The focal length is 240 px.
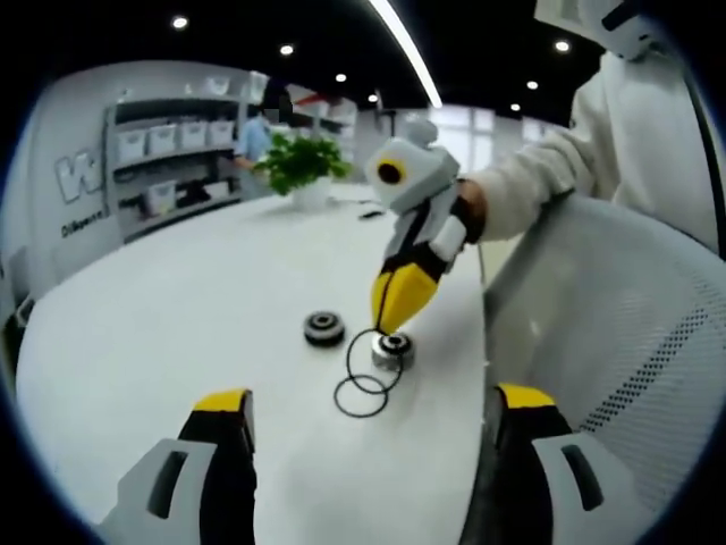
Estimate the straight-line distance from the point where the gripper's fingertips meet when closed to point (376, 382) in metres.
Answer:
0.084

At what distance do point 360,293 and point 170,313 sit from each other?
283 millimetres

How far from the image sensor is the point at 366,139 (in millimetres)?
4191

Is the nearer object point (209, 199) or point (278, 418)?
point (278, 418)

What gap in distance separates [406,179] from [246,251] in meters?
0.407

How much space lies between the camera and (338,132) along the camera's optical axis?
3847mm

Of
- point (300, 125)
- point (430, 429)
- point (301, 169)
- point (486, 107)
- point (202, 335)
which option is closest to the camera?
point (430, 429)

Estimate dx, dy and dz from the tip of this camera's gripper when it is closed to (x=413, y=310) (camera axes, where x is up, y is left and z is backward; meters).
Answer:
(0.037, -0.027, -0.044)

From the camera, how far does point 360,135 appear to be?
4202 millimetres

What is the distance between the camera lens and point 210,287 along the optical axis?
1.086 feet

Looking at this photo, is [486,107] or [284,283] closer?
[284,283]

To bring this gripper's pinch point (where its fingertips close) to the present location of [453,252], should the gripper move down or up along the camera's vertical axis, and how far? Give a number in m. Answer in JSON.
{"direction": "up", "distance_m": 0.077}

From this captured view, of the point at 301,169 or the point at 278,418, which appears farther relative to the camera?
the point at 301,169

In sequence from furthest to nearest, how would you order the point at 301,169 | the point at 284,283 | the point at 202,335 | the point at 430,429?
the point at 301,169 → the point at 284,283 → the point at 202,335 → the point at 430,429

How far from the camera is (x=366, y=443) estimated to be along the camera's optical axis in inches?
5.56

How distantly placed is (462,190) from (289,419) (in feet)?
0.767

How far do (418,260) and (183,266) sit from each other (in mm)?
497

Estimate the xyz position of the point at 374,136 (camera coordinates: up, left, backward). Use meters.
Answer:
(2.777, -0.134, -4.159)

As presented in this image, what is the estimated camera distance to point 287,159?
2.463 ft

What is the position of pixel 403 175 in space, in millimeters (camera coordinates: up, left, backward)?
(90, -31, -197)

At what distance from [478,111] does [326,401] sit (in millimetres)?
5226

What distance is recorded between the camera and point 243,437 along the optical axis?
6.5 cm

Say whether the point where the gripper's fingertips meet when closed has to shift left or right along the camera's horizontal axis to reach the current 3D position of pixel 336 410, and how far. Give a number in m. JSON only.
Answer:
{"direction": "left", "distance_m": 0.028}

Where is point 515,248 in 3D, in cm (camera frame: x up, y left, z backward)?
(4.5, -22.0, -31.0)

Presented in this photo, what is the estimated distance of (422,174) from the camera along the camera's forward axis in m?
0.188

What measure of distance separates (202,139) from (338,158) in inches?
72.04

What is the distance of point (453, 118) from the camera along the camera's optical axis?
12.351ft
